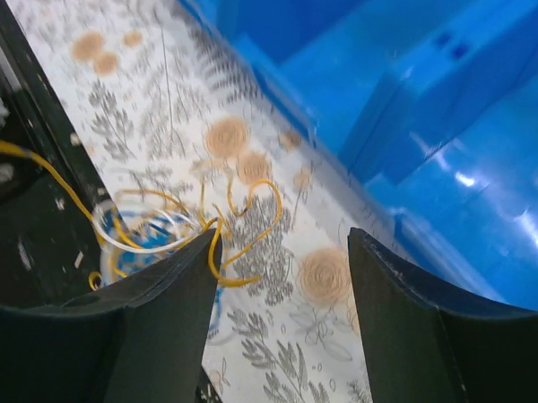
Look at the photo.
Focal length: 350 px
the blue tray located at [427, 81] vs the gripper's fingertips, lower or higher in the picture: higher
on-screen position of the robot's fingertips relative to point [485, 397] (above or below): above
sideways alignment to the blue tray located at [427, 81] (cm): 7 to the right
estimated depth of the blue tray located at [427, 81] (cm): 16
